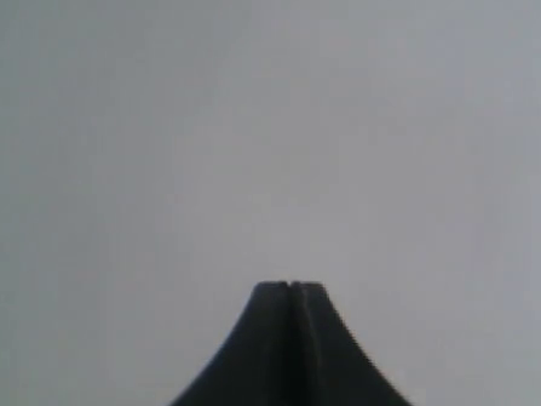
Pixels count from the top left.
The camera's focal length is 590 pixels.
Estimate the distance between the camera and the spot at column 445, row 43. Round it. 25 inches
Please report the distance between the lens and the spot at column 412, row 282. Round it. 27 inches
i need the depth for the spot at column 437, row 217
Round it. 27 inches
